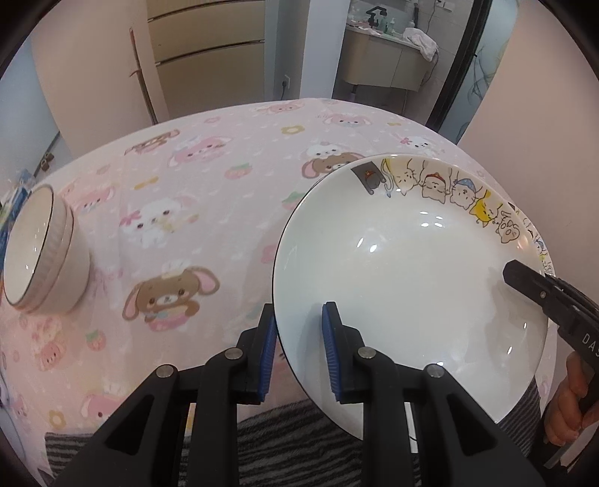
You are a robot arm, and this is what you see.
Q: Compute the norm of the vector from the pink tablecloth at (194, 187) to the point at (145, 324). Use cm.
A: 15.6 cm
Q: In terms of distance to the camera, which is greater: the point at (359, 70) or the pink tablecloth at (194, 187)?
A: the point at (359, 70)
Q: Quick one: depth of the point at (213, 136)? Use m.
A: 0.287 m
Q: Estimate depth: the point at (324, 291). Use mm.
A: 135 mm
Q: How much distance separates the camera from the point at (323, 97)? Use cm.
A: 124.6 cm
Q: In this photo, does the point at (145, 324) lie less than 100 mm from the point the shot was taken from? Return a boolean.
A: false
